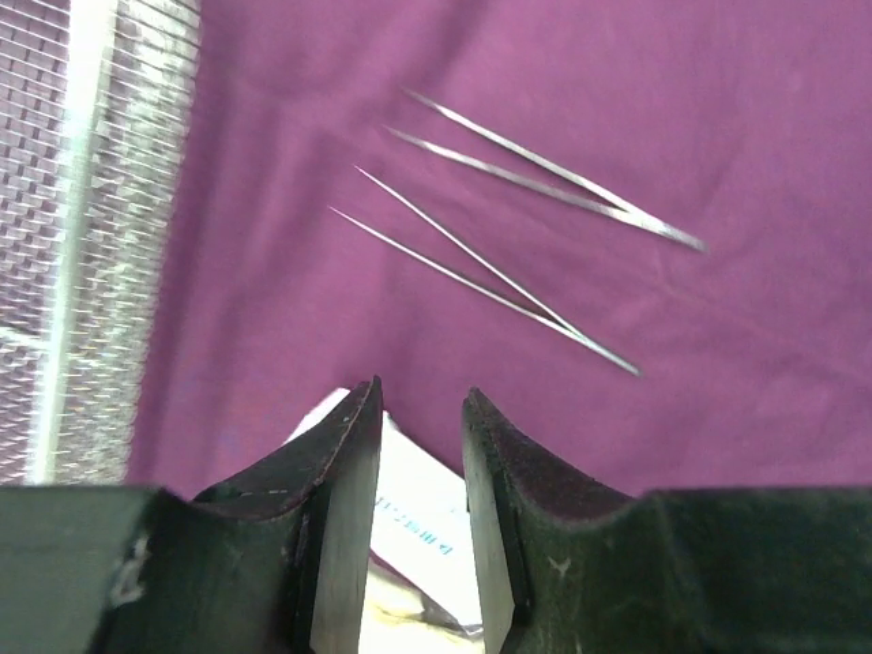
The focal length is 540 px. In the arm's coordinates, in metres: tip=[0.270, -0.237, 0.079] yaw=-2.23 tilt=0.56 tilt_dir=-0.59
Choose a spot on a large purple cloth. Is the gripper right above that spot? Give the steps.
Large purple cloth: at (718, 115)
Going straight down, the gripper lands at: (429, 330)
Gap right in the picture: about 0.097 m
Gap up in the picture: about 0.079 m
Picture right, in the arm's axes = (cos(yaw), sin(yaw)) = (cos(-2.23), sin(-2.23)) = (-0.612, -0.790)
Picture up, in the arm's axes = (-sin(yaw), cos(yaw)) = (0.790, -0.612)
Move = gap right * picture right + gap up * picture up = 0.097 * (-0.612, -0.790) + 0.079 * (0.790, -0.612) = (0.003, -0.125) m
Goal = tip + move = (0.270, -0.237) + (0.003, -0.125) = (0.273, -0.362) m
Length of the move = sqrt(0.003^2 + (-0.125)^2) = 0.125 m
Lined up (within 0.02 m)? 0.125 >= 0.02, so no
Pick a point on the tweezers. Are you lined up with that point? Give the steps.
Tweezers: at (559, 323)
Going straight down, the gripper lands at: (429, 330)
Gap right in the picture: about 0.050 m
Gap up in the picture: about 0.004 m
Picture right, in the arm's axes = (cos(yaw), sin(yaw)) = (cos(-2.23), sin(-2.23)) = (-0.612, -0.790)
Picture up, in the arm's axes = (-sin(yaw), cos(yaw)) = (0.790, -0.612)
Move = gap right * picture right + gap up * picture up = 0.050 * (-0.612, -0.790) + 0.004 * (0.790, -0.612) = (-0.027, -0.042) m
Goal = tip + move = (0.270, -0.237) + (-0.027, -0.042) = (0.243, -0.279) m
Length of the move = sqrt((-0.027)^2 + (-0.042)^2) = 0.050 m
Lined up (within 0.02 m)? 0.050 >= 0.02, so no
